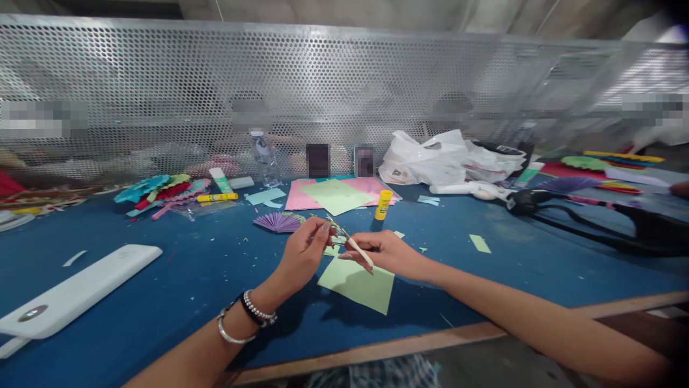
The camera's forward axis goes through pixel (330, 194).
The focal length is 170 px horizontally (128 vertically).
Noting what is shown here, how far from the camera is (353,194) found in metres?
0.513

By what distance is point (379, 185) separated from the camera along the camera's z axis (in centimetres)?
57.6

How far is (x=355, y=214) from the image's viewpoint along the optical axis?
430 millimetres

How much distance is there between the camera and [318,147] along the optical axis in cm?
60.3

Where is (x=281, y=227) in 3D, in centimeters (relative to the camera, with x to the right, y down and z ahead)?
(-10.8, 9.8, 37.3)

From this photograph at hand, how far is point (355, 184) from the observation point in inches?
22.96

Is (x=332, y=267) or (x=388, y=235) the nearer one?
(x=388, y=235)

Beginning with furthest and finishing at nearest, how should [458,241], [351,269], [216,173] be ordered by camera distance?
[216,173], [458,241], [351,269]

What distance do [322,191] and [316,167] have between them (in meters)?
0.164

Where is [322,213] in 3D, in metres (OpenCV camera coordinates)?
(-0.020, 0.066, 0.432)

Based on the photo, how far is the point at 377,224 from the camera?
0.401m

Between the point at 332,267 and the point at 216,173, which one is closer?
the point at 332,267

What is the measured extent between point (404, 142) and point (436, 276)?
0.438 metres

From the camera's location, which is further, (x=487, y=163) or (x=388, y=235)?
(x=487, y=163)

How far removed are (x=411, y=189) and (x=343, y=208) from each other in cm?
26.4

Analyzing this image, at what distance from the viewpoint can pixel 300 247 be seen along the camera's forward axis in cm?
21.0

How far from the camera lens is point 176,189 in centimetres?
50.1

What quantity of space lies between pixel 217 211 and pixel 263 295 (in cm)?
35.7

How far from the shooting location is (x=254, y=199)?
0.502m

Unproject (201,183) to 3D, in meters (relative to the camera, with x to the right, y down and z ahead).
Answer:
(-0.411, -0.042, 0.537)

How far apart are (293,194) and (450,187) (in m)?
0.480

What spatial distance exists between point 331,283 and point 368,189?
37.0cm

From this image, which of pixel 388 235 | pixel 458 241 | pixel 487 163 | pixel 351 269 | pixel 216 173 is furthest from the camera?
pixel 487 163
